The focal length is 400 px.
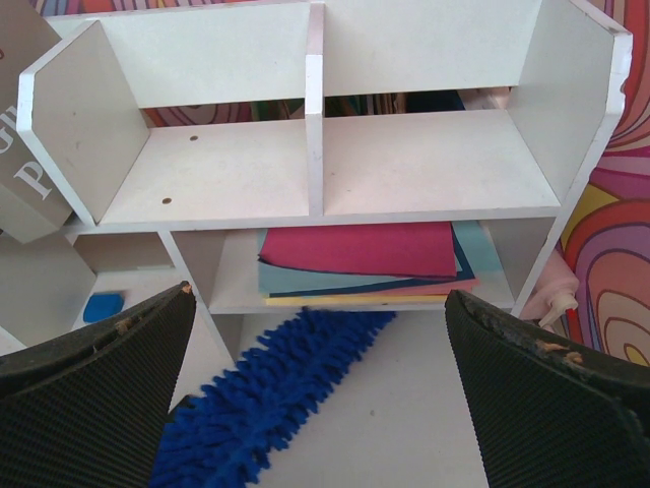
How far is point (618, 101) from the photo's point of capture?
0.811 ft

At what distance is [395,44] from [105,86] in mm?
252

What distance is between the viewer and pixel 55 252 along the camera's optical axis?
0.53 m

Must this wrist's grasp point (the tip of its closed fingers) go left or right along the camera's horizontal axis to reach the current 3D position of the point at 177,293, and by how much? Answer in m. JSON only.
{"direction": "left", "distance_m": 0.047}

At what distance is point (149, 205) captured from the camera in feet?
1.11

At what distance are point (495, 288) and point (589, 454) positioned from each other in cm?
36.1

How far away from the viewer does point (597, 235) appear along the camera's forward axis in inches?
17.59

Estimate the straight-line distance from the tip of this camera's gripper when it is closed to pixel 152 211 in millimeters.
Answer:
237

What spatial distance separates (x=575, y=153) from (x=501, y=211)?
63mm

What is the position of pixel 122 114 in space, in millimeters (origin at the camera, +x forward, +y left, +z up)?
(366, 185, 123)

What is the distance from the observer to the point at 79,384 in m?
0.08

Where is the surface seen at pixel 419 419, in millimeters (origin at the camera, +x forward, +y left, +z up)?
(445, -107, -190)

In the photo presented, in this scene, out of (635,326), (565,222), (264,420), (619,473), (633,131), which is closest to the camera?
(619,473)

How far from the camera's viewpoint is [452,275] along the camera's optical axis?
0.41m

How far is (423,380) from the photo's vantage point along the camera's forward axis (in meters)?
0.48

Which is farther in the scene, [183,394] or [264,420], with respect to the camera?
[183,394]

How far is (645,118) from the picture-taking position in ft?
1.19

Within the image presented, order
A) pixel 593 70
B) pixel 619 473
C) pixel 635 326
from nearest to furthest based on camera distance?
1. pixel 619 473
2. pixel 593 70
3. pixel 635 326

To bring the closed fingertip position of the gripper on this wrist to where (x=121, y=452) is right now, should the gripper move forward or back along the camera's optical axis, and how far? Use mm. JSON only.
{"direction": "back", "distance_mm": 53}

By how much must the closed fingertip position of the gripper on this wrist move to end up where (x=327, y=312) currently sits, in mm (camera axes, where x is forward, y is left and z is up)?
(272, -5, -50)

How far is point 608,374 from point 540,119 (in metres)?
0.32

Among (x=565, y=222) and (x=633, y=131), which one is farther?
(x=633, y=131)

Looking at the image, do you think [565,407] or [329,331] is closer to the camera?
[565,407]

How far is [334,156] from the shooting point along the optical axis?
365mm

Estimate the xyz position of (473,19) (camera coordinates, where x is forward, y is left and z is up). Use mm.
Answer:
(330, -124, 189)

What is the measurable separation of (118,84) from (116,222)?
13.2 cm

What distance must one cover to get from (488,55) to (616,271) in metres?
0.27
